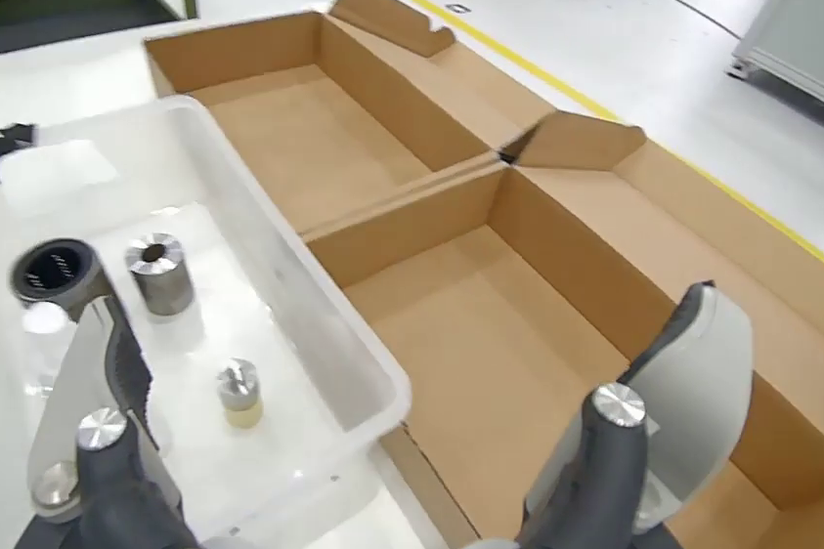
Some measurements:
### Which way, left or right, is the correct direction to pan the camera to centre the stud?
Left.

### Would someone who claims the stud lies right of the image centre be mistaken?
Yes.

